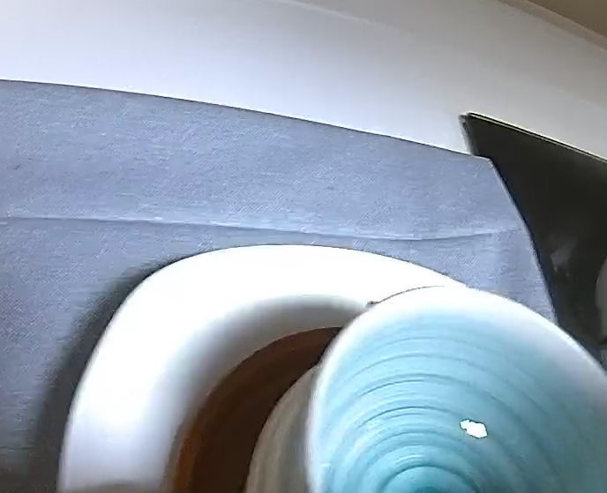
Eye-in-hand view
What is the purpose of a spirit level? A spirit level is used to check whether a surface is horizontal or vertical.
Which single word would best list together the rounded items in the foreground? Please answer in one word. Tableware
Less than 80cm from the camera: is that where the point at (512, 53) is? Yep
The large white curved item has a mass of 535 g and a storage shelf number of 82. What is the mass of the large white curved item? 535 g
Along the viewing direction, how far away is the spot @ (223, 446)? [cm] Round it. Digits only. 21
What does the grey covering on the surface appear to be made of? The grey covering appears to be made of woven fabric.
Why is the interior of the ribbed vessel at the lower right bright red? The interior of the ribbed vessel is turquoise rather than red.
